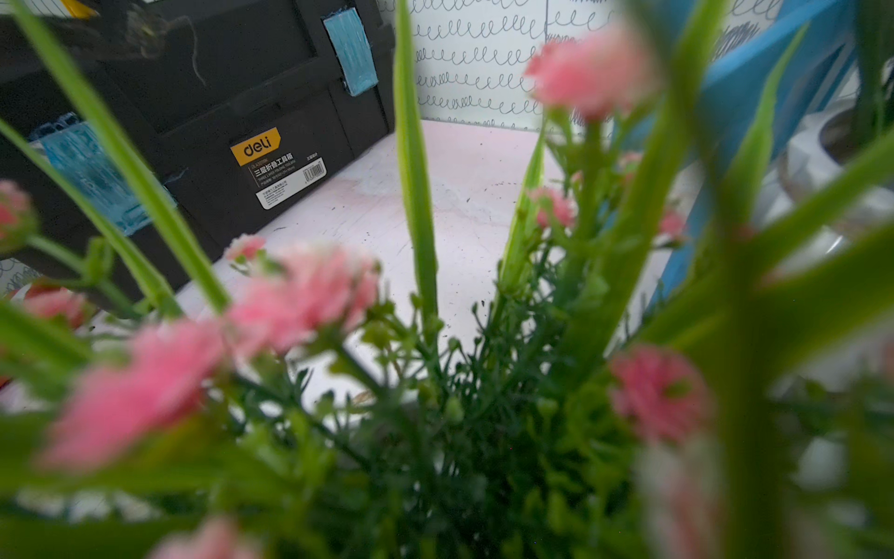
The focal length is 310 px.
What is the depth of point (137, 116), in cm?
23.2
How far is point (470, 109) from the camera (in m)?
0.45
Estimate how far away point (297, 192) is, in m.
0.36
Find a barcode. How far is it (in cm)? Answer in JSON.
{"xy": [314, 171], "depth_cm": 36.9}
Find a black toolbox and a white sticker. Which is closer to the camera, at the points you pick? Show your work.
Black toolbox: pixel (243, 138), depth ~ 29.6 cm
White sticker: pixel (284, 189), depth ~ 34.6 cm
Depths: 29.6 < 34.6
Answer: black toolbox
